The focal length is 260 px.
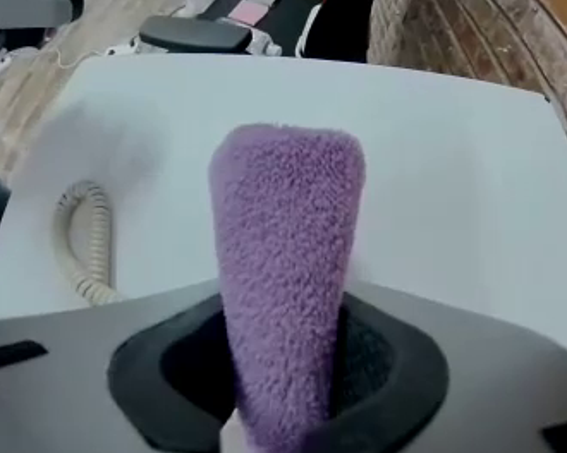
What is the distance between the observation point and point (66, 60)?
1220 millimetres

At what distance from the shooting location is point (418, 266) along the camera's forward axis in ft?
0.594

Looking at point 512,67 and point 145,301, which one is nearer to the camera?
point 145,301

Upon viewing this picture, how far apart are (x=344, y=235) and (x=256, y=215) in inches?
0.90

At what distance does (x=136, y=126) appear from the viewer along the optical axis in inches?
8.06

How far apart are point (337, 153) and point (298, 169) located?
1.1 cm

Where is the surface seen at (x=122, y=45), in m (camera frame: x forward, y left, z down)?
(1.226, 1.071, -1.095)

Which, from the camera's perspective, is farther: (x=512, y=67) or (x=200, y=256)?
(x=512, y=67)

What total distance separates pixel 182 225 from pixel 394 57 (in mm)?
895

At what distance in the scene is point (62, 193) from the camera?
191mm

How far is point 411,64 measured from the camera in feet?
1.953

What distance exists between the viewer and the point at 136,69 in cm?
22.1

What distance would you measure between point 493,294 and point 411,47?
28.71 inches

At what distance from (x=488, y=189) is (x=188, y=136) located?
0.267m

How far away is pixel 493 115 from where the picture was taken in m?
0.209

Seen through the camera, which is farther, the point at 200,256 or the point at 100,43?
the point at 100,43

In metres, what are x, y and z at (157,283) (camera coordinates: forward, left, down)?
(0.178, 0.087, 0.043)

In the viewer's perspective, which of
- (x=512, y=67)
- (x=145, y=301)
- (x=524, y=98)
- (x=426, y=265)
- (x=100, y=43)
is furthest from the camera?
(x=100, y=43)

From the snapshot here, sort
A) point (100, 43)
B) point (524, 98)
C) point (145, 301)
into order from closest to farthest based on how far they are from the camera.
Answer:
point (145, 301) → point (524, 98) → point (100, 43)

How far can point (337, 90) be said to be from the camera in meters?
0.214

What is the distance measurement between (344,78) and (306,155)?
8.07 inches

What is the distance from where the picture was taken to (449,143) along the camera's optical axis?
202 mm

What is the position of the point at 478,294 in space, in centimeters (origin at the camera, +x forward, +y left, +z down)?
(17.5, -14.4, 5.9)
